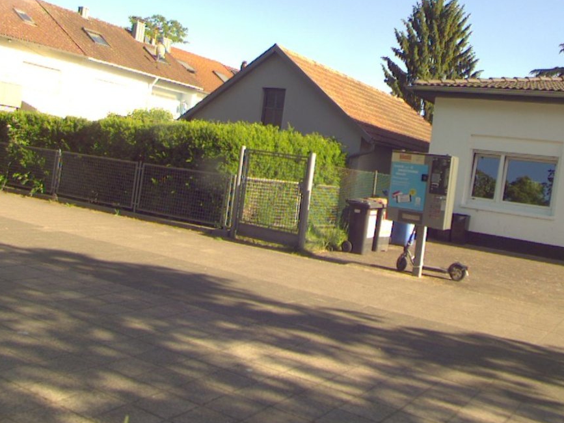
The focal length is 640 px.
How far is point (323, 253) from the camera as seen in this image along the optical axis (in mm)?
11090

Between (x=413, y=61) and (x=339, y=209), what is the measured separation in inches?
1614

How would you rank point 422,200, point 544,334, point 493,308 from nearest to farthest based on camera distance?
point 544,334 < point 493,308 < point 422,200

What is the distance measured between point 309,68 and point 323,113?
1.92 meters

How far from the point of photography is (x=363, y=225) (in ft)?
36.7

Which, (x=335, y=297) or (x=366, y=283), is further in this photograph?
(x=366, y=283)

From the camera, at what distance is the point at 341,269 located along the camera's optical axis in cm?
970

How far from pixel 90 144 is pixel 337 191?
224 inches

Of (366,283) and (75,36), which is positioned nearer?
(366,283)

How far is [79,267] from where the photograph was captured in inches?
299

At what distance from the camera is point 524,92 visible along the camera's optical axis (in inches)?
514

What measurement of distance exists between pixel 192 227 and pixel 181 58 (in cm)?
3868

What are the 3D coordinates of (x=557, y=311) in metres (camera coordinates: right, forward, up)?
(3.59, 8.37, -1.25)

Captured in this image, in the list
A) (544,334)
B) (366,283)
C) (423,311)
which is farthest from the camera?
(366,283)

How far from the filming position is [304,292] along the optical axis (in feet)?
25.2

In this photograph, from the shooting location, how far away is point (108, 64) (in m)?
35.8

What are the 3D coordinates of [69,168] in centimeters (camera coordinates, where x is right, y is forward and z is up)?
(-472, 1429, 93)

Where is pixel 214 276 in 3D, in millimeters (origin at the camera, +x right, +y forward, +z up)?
(-830, 7937, -768)

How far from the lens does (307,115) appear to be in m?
16.4

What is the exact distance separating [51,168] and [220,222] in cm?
499

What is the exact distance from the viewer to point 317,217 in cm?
1465

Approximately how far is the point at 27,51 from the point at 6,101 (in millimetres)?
4914

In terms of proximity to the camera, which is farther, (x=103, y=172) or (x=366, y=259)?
(x=103, y=172)
